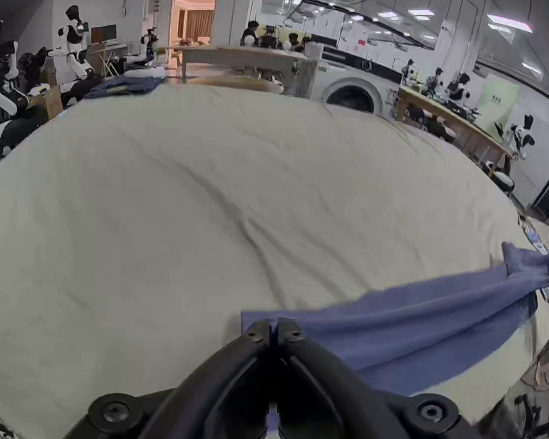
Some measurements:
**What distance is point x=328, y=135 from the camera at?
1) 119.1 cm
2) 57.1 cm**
2

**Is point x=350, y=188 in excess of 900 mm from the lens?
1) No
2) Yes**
1

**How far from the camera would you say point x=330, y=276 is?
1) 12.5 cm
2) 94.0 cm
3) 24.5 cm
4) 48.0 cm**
3

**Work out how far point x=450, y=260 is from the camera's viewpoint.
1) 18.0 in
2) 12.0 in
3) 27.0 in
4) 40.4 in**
2

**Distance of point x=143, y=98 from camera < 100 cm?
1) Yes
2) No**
1

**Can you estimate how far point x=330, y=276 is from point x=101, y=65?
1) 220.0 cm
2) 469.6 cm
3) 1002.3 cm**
2

